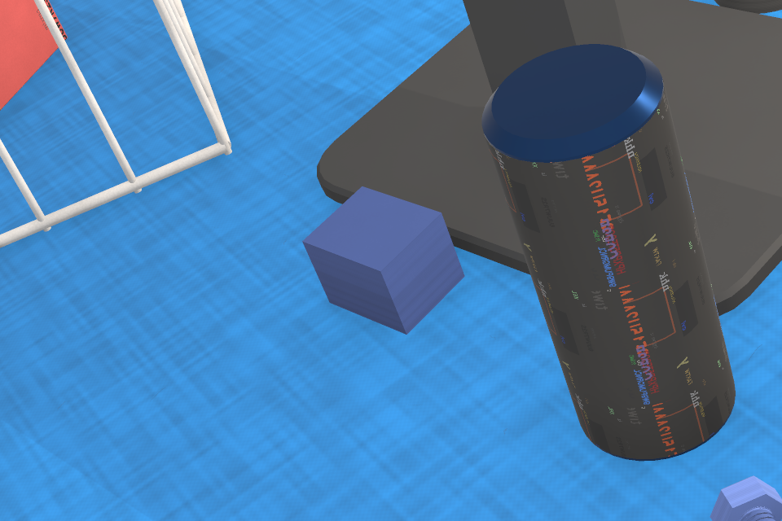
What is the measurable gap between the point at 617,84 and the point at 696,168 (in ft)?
0.559

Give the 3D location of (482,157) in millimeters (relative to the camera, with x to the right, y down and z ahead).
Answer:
(38, -43, 640)

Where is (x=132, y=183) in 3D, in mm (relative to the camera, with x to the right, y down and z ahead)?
(-121, -36, 716)

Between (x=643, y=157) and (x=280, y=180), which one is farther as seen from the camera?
(x=280, y=180)

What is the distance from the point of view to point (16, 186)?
75.8 centimetres

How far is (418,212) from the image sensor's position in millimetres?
585

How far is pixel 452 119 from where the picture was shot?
668mm

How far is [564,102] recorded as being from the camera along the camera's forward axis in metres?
0.432

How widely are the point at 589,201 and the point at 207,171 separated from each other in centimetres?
32.1

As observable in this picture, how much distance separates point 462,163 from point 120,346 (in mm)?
161

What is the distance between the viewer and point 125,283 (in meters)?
0.667

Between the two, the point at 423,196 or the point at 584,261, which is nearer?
the point at 584,261

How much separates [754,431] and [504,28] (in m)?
0.188

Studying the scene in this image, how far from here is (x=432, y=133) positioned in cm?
66.4

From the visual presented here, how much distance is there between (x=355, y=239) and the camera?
584 mm

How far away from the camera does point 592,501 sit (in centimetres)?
49.6

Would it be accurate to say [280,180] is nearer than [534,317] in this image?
No
